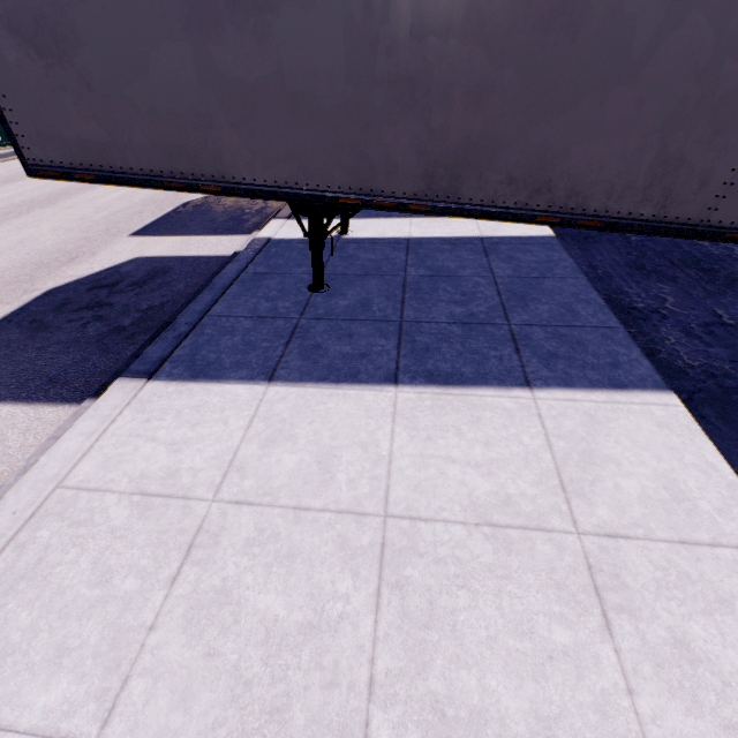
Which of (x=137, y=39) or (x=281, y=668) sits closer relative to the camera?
(x=281, y=668)

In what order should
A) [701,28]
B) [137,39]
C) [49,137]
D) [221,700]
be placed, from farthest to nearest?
[49,137]
[137,39]
[701,28]
[221,700]

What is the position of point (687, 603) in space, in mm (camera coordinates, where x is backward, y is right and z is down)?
(-2062, 1782, 1312)

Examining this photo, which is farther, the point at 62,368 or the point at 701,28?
the point at 62,368

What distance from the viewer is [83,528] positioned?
100 inches

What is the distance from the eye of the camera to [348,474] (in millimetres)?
2801

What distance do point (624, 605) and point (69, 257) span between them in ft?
31.1

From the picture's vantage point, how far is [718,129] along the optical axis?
3.40 metres

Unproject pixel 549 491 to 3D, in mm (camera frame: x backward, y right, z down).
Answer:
(-2625, 1284, 874)

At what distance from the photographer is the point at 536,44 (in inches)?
125

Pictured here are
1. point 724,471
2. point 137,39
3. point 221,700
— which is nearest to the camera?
point 221,700

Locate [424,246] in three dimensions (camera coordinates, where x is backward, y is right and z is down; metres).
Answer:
(-6.21, 0.94, -2.07)

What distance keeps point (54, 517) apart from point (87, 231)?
8195mm

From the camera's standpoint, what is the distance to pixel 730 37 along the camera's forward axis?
302 centimetres

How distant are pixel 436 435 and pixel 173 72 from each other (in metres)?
4.27

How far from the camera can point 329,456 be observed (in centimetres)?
294

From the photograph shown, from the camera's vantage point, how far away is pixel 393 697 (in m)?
1.81

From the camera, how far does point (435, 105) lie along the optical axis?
139 inches

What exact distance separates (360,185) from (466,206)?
1.19 m

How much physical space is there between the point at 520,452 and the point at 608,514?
2.21 feet

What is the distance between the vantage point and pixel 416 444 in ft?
9.82

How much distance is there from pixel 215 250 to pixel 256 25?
437 cm

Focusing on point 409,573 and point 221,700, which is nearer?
point 221,700
